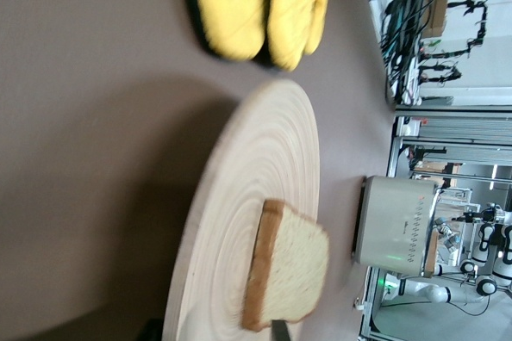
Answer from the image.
Input: I need to center on the bread at (290,251). Shift left or right?
Output: right
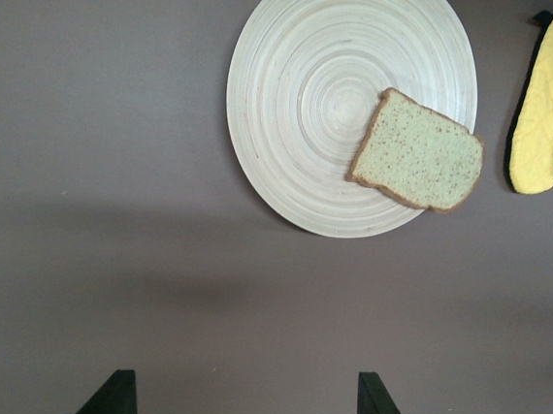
Input: I need to center on the plate at (313,63). Shift left or right?
Output: right
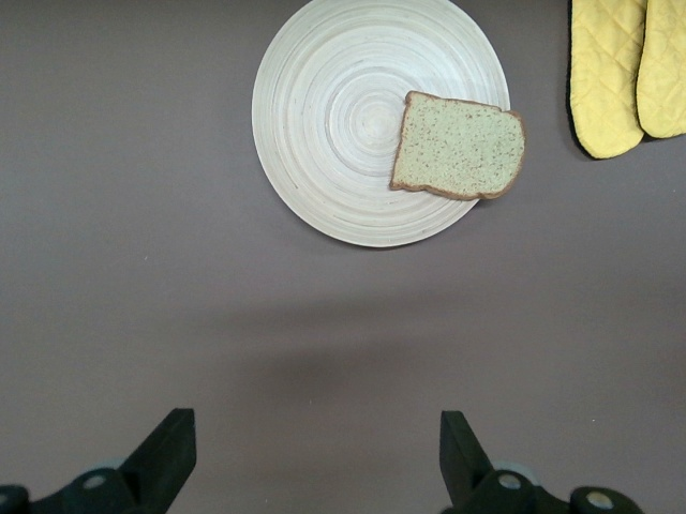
Input: I need to center on the bread at (461,149). Shift left or right?
Output: right
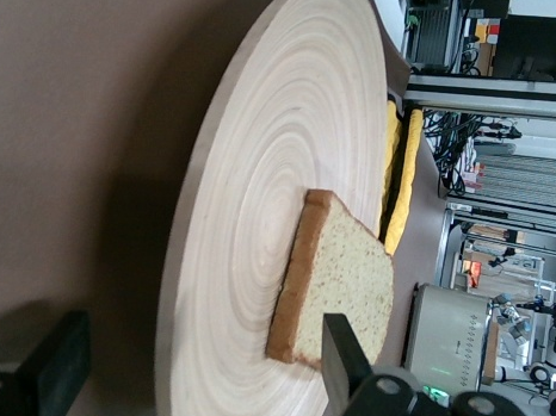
Input: I need to center on the bread at (340,272). Shift left or right?
Output: right
